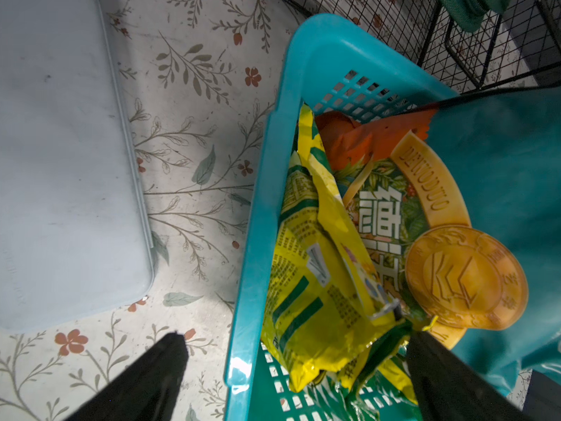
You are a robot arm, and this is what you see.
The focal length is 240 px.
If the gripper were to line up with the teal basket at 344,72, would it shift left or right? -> right
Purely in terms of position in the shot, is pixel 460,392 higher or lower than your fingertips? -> lower
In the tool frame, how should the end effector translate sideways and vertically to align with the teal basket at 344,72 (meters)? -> right by 0.035, up by 0.093
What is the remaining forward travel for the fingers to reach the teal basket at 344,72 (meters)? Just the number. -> 0.121
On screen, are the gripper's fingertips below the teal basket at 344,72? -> yes
